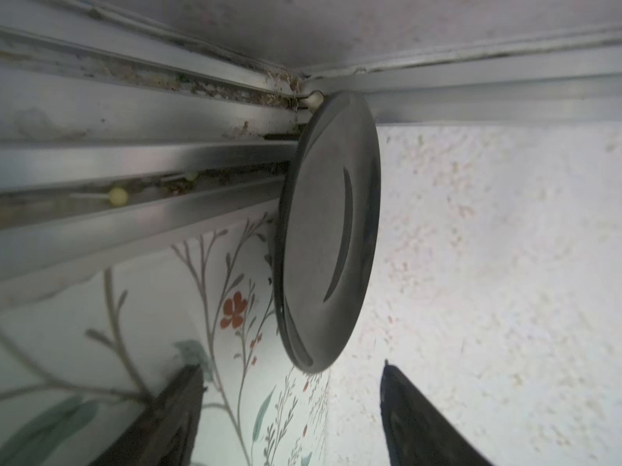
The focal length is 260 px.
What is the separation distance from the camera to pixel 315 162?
117 mm

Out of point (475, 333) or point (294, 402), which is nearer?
point (294, 402)

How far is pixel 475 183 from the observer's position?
190 mm

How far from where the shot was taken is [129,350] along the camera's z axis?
2.82 inches

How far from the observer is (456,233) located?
0.669 ft

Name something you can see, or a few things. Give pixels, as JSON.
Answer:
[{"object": "black plate", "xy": [322, 241]}]

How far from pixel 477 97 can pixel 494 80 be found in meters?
0.010

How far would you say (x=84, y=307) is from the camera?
60 millimetres

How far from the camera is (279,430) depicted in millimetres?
169

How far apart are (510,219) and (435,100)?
0.297 ft

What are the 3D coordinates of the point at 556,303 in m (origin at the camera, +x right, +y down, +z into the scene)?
(0.161, 0.043, 0.186)

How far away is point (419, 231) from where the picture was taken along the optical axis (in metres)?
0.216

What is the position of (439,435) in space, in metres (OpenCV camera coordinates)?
(0.029, 0.044, 0.063)

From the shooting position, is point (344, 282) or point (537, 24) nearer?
point (537, 24)

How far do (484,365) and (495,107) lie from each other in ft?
0.587

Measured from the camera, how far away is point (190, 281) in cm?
8.6

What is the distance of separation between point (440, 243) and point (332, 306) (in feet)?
0.323

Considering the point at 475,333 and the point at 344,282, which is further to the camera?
the point at 475,333
